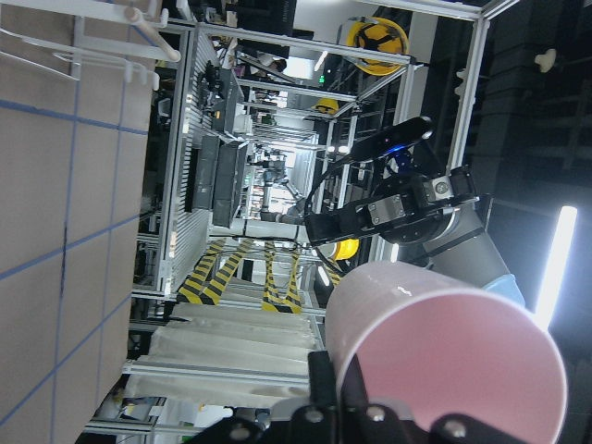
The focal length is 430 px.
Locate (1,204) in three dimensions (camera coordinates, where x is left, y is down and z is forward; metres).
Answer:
(0.412, -0.026, 0.592)

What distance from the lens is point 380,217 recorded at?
0.378 metres

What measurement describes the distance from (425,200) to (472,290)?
21.7cm

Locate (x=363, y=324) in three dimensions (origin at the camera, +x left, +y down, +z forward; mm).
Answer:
(-21, 32, 138)

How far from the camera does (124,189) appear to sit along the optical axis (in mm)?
1108

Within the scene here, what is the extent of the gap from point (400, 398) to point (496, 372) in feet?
0.168

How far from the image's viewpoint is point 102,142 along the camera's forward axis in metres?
0.928

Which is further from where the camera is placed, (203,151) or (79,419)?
(203,151)

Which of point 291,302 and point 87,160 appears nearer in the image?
point 87,160

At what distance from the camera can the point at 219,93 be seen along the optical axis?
218.9cm

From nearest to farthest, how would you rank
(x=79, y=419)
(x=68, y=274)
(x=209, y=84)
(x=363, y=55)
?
(x=68, y=274)
(x=79, y=419)
(x=363, y=55)
(x=209, y=84)

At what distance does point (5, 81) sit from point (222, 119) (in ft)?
5.662

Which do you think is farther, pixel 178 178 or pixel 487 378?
pixel 178 178

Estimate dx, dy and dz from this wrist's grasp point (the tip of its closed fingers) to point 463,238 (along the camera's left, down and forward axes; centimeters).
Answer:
(-18.2, -4.0, 34.5)

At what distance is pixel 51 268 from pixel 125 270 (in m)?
0.452

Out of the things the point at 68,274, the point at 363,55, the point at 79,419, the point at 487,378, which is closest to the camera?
the point at 487,378

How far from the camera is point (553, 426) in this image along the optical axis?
144 millimetres

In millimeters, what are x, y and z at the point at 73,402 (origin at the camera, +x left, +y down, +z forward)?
(498, 397, 946)

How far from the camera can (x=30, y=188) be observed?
659mm

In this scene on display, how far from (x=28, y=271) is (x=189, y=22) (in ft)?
4.539

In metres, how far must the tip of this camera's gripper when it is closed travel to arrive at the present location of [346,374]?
0.024

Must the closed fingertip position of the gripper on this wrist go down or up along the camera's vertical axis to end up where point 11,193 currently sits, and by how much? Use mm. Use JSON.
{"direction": "up", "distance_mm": 100}

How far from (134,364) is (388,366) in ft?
4.288

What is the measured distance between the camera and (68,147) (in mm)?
771

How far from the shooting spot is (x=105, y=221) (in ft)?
3.313

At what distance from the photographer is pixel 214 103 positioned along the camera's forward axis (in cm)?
213.9

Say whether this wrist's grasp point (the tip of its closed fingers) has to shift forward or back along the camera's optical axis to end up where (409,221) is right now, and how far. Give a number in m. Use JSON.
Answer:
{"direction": "forward", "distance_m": 0.216}
